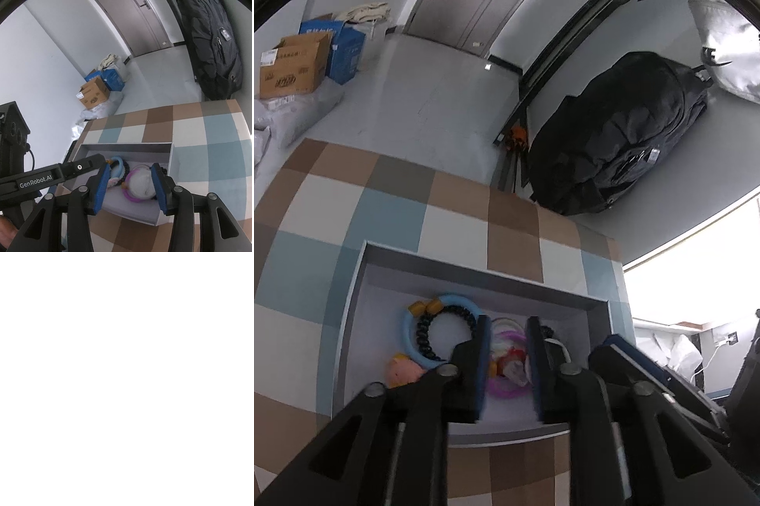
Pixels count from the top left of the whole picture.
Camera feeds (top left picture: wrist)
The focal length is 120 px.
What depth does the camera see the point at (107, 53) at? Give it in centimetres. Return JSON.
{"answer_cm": 166.9}
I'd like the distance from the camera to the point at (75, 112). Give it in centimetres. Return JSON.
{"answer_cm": 115.2}
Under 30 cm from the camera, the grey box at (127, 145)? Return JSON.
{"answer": true}
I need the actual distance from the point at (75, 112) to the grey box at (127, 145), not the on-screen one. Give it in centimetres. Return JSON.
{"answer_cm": 112.4}
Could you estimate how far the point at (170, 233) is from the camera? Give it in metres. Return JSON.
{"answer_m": 0.104}
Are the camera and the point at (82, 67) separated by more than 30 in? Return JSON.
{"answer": true}
